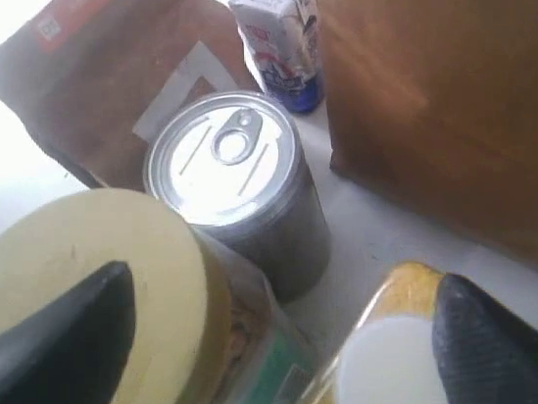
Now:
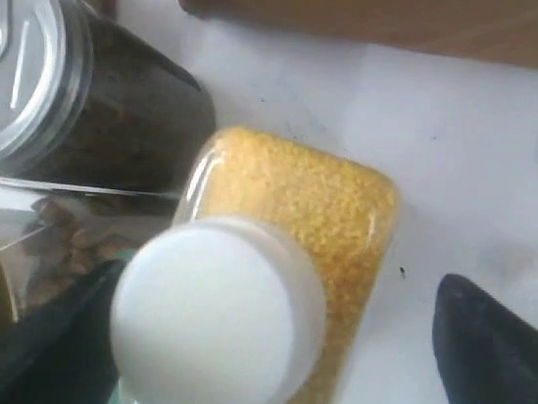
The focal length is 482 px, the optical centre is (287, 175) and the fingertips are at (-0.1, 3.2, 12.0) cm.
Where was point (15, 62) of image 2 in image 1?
[250, 166]
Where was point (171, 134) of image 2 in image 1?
[306, 257]
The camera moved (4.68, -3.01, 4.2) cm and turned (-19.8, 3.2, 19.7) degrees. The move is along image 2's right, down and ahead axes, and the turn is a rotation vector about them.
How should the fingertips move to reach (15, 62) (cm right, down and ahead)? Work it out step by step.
Same point in image 1: (250, 166)
Lens distortion: small
Corrected for the turn = (250, 166) rotated by (19.8, -3.2, -19.7) degrees = (189, 14)
Parallax in x = 189 - 15 = 174 px
Pixels from centre = 189 - 287 = -98 px
Depth = (focal length * move right - pixels from centre * move ahead) / parallax = (482 * 4.68 - (-98) * 4.2) / 174 = (2255.76 - (-411.6)) / 174 = 2667.36 / 174 = 15.3 cm
Right of the camera = (x - centre x) * depth / focal length = (15 - 287) * 15.3 / 482 = -8.6 cm
Down from the camera = (y - centre y) * depth / focal length = (62 - 175) * 15.3 / 482 = -3.6 cm
From the fingertips = (right, down, depth) - fingertips = (-8.6, -3.6, 15.3) - (-0.1, 3.2, 12.0) = (-8.5, -6.8, 3.3) cm
Would closing now pinch that exact spot? no
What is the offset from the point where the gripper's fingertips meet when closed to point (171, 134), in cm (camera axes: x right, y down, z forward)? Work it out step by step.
Same point in image 1: (306, 257)
Lens distortion: small
Corrected for the turn = (306, 257) rotated by (19.8, -3.2, -19.7) degrees = (277, 85)
Parallax in x = 277 - 171 = 106 px
Pixels from centre = 277 - 287 = -10 px
Depth = (focal length * move right - pixels from centre * move ahead) / parallax = (482 * 4.68 - (-10) * 4.2) / 106 = (2255.76 - (-42)) / 106 = 2297.76 / 106 = 21.7 cm
Right of the camera = (x - centre x) * depth / focal length = (171 - 287) * 21.7 / 482 = -5.2 cm
Down from the camera = (y - centre y) * depth / focal length = (134 - 175) * 21.7 / 482 = -1.8 cm
From the fingertips = (right, down, depth) - fingertips = (-5.2, -1.8, 21.7) - (-0.1, 3.2, 12.0) = (-5.1, -5.0, 9.7) cm
Would closing now pinch that exact spot? no
